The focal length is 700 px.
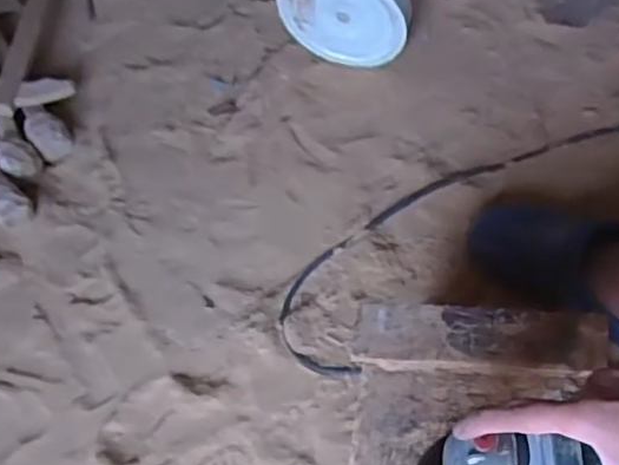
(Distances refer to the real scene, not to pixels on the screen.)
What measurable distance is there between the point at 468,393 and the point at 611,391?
0.237 meters

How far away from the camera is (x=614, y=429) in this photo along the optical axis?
366mm

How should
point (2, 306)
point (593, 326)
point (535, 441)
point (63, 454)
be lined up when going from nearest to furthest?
point (535, 441) < point (593, 326) < point (63, 454) < point (2, 306)

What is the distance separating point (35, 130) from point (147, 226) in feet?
0.664

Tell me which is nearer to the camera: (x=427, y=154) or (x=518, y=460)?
(x=518, y=460)

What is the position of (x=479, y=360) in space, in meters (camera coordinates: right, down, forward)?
(0.153, 0.115, 0.614)

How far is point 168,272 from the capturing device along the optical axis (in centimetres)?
94.9

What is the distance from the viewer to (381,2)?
3.168 feet

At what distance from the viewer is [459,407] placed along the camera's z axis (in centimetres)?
60.3

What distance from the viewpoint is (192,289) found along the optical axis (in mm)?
928

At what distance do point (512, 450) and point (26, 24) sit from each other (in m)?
0.996

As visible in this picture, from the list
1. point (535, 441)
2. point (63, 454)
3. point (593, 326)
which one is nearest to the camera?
point (535, 441)

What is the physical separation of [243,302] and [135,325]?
0.134 metres

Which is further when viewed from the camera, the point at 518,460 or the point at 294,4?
the point at 294,4

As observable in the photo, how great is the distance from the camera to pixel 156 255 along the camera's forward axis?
96.6cm

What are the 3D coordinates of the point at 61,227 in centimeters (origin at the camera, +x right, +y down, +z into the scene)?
(-31.2, 0.2, 101.5)

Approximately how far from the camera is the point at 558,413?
38.3 cm

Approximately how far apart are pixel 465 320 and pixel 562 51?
553mm

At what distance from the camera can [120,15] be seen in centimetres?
119.4

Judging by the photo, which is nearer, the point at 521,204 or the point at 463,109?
the point at 521,204

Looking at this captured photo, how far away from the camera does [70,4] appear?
1190 millimetres

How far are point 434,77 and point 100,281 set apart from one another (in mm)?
526

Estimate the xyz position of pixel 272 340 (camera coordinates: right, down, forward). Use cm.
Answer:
(-4.0, 13.0, 85.1)
